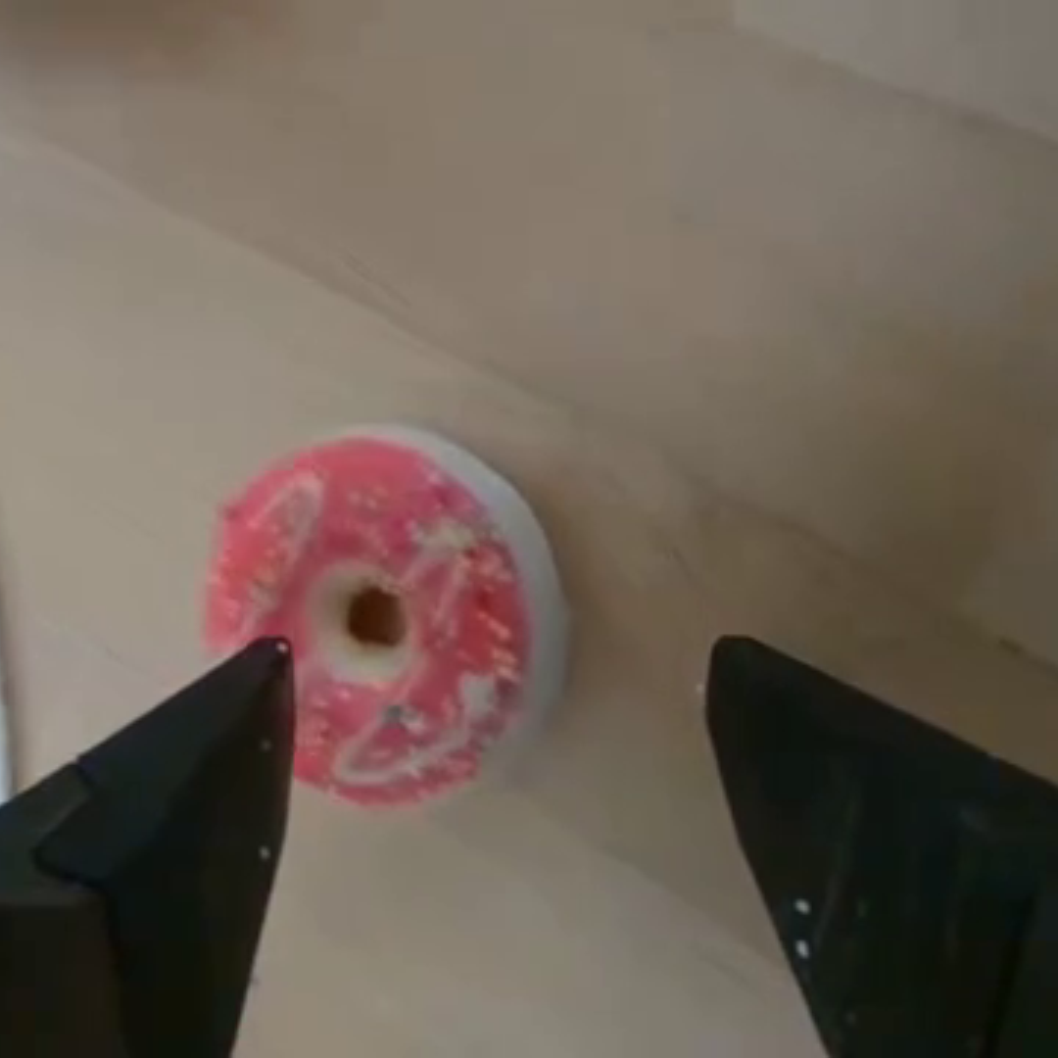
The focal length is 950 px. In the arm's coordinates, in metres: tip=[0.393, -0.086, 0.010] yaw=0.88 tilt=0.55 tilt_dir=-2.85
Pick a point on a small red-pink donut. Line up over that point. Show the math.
Small red-pink donut: pixel (371, 615)
Where the gripper would land: (532, 687)
Gap right in the image ~ -0.024 m
Gap up in the image ~ 0.006 m
Image right, in the arm's axes = (cos(yaw), sin(yaw)) = (cos(0.88), sin(0.88)) = (0.637, 0.771)
Image up, in the arm's axes = (-sin(yaw), cos(yaw)) = (-0.771, 0.637)
Move = gap right * image right + gap up * image up = -0.024 * (0.637, 0.771) + 0.006 * (-0.771, 0.637) = (-0.020, -0.015) m
New position = tip + move = (0.393, -0.086) + (-0.020, -0.015) = (0.373, -0.101) m
Length of the move = sqrt((-0.020)**2 + (-0.015)**2) = 0.025 m
Already lined up (within 0.02 m)? 0.025 >= 0.02, so no
